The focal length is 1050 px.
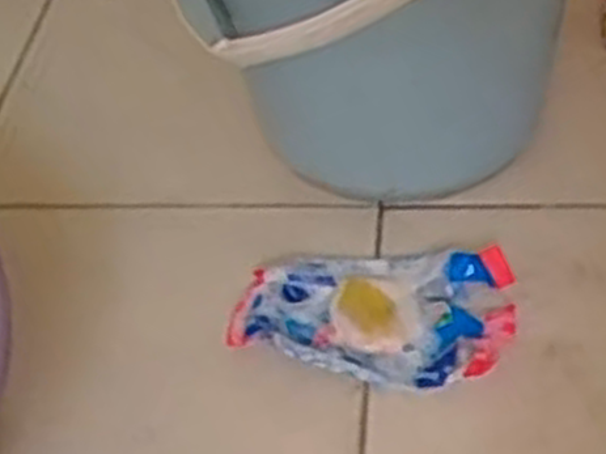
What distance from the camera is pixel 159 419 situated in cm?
61.0

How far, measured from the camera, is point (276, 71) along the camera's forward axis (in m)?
0.63

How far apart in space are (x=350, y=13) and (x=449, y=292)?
0.600 ft

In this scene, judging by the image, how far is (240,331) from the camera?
626 mm

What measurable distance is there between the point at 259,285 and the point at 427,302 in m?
0.10

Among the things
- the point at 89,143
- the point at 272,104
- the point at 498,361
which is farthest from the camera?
the point at 89,143

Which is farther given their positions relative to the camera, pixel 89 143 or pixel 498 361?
pixel 89 143

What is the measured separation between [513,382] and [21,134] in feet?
1.37

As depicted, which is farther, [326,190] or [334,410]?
[326,190]

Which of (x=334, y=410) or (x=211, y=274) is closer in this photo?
(x=334, y=410)

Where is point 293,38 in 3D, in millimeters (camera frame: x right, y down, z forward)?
(-4, -102, 588)

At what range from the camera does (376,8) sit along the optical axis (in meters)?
0.55

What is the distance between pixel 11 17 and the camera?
99.5 centimetres

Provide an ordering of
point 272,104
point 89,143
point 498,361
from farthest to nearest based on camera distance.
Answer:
1. point 89,143
2. point 272,104
3. point 498,361

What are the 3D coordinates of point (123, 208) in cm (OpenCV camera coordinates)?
(-12.4, -1.2, 75.0)

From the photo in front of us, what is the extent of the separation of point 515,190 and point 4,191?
354mm

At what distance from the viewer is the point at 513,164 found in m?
0.72

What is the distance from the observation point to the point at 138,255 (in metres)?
0.73

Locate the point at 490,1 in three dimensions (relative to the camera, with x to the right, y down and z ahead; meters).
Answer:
(0.110, -0.131, 0.619)

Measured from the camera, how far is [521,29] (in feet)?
2.13

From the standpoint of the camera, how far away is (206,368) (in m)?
0.64

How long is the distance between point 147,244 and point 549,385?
0.30m

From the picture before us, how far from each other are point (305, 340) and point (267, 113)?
5.84 inches
